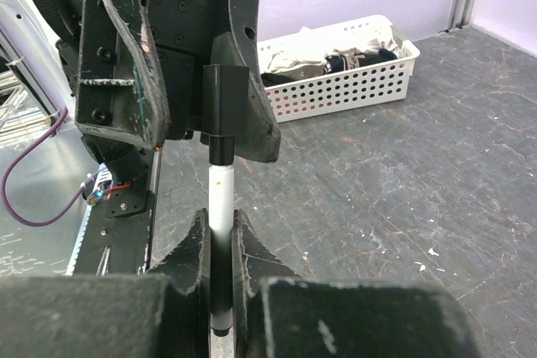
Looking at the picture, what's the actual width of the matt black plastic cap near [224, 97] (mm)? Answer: 15mm or so.
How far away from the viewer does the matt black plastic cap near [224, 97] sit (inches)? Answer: It's about 4.1in away.
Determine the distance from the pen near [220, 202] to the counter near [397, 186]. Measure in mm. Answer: They're about 406mm apart.
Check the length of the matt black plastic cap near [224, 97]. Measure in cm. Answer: 2.3cm or so.
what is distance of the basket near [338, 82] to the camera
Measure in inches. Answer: It's 21.5in away.
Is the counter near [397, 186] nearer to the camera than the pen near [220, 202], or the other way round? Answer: The pen is closer to the camera.
